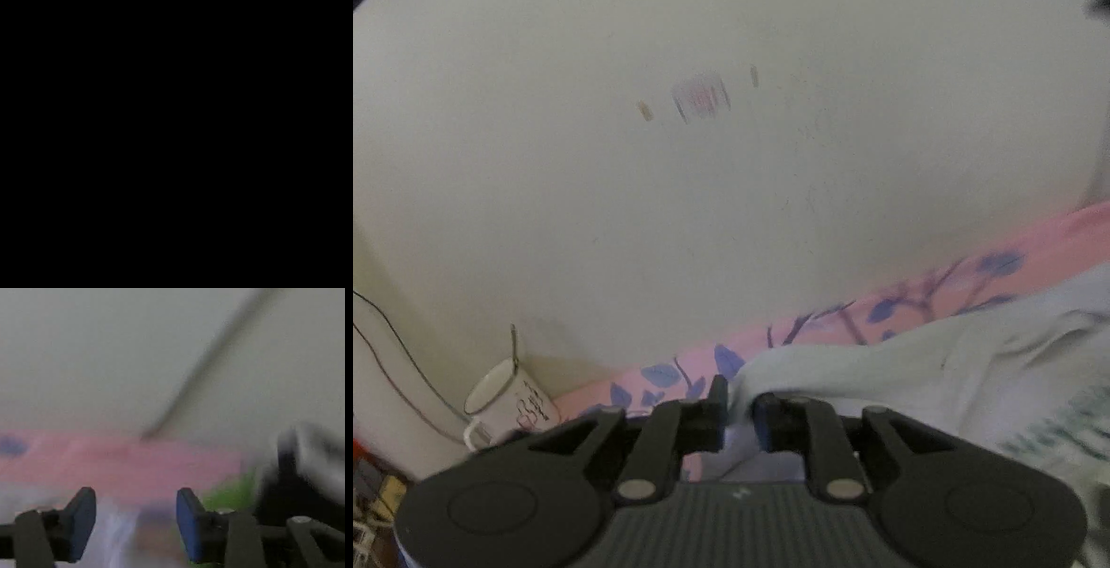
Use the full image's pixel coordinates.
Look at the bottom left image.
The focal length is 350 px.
What's the length of the vector from the pink sheet at (135, 460) to pixel (205, 424) (centimetres)?
Around 7 cm, point to point.
I'm trying to figure out if the pink sheet at (135, 460) or pixel (283, 342) is closer to the camera. Which?
Pixel (283, 342) sits closer.
Give the depth of pixel (25, 428) relative to the camera. Report lengths in centimetres.
Depth: 35 cm.
